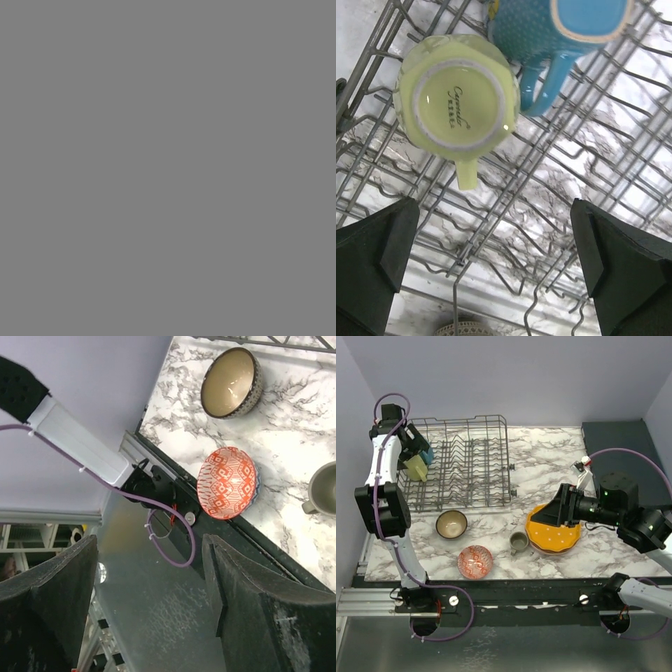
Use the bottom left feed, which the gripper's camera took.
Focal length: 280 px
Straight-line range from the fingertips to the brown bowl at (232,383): 43 cm.
